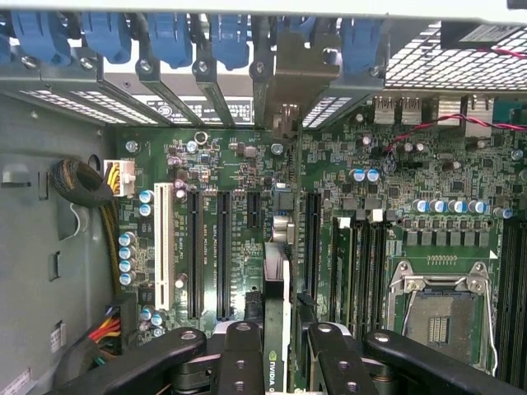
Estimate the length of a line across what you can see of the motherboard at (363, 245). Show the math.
True size ≈ 27.1 cm
Opposite edges: (123, 265), (503, 235)
Size in the image = √((503 − 123)² + (265 − 235)²) = 381 px
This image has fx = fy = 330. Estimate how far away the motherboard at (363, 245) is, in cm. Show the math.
Depth = focal length × true size ÷ size in the image = 330 × 27.1 ÷ 381 = 23.5 cm
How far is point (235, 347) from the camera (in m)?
0.093
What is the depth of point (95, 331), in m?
0.190
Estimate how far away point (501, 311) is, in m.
0.236
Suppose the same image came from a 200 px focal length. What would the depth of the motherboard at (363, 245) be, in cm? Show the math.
Depth = focal length × true size ÷ size in the image = 200 × 27.1 ÷ 381 = 14.2 cm
